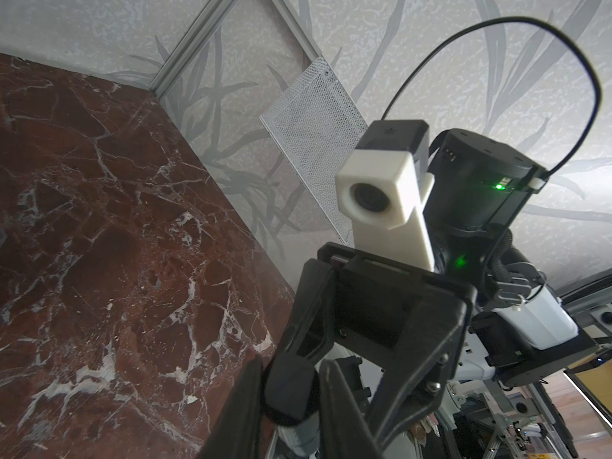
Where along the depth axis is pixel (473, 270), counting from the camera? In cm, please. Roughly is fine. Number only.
24

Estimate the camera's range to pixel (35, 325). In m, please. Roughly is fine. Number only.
0.25

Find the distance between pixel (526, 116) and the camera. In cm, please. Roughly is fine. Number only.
59

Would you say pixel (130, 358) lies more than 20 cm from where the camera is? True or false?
true

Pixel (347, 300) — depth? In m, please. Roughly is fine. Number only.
0.18

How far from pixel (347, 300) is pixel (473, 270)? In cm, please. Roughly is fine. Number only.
13

